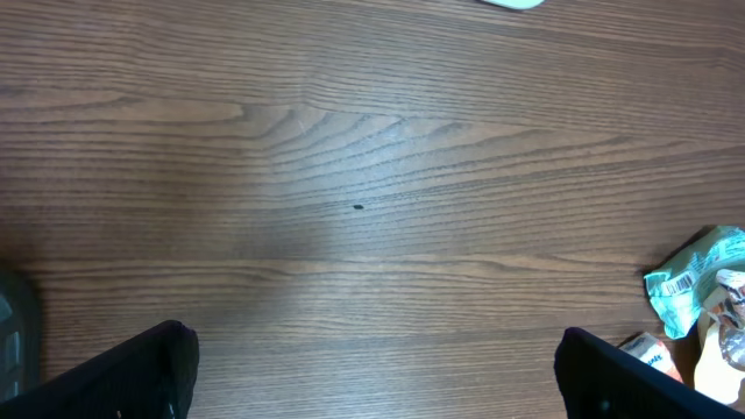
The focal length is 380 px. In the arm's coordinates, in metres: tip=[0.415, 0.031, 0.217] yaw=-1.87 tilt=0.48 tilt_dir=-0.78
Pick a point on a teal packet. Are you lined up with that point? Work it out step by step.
Teal packet: at (681, 283)
Spot straight below the gripper: (309, 241)
Gap right in the image: about 0.367 m
Gap up in the image: about -0.047 m
Image right, in the arm's axes = (cos(yaw), sin(yaw)) = (cos(-1.87), sin(-1.87)) = (-0.295, -0.956)
Image up, in the arm's axes = (-sin(yaw), cos(yaw)) = (0.956, -0.295)
Move = gap right * image right + gap up * image up = 0.367 * (-0.295, -0.956) + (-0.047) * (0.956, -0.295) = (-0.153, -0.337) m
New position = tip + move = (0.415, 0.031) + (-0.153, -0.337) = (0.262, -0.306) m
Length of the move = sqrt((-0.153)^2 + (-0.337)^2) = 0.370 m
Lined up (within 0.02 m)? 0.370 >= 0.02, so no
